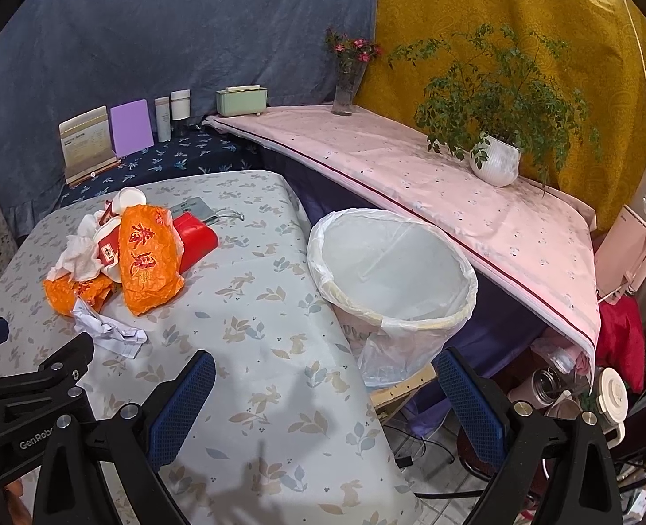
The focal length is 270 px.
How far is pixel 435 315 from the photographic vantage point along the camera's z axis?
0.43m

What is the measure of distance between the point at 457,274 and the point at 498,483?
406mm

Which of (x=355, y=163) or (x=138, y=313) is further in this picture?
(x=355, y=163)

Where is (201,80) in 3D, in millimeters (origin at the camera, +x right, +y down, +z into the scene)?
(-501, -759, 872)

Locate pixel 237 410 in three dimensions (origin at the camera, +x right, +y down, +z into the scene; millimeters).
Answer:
(-76, 129, 208)

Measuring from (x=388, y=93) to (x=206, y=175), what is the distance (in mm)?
964

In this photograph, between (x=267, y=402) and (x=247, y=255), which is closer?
(x=267, y=402)

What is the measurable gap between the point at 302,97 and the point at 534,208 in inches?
44.63

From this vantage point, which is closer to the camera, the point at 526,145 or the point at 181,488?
the point at 181,488

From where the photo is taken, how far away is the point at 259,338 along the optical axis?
0.889ft

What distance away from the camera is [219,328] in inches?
10.81

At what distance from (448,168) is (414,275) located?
1.334ft

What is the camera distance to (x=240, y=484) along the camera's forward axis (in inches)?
6.19

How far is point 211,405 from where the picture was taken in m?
0.21

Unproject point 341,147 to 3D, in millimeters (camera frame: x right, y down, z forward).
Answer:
(47, -302, 678)

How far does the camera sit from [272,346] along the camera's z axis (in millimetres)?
265

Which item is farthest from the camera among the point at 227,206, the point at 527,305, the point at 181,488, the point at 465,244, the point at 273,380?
the point at 227,206

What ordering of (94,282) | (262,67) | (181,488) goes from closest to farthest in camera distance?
(181,488), (94,282), (262,67)

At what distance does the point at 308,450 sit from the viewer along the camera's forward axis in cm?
18.8

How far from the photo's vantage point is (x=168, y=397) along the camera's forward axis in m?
0.07

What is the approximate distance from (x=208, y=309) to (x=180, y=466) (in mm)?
176

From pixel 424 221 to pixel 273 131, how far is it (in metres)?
0.52

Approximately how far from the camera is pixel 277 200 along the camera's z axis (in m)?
0.49
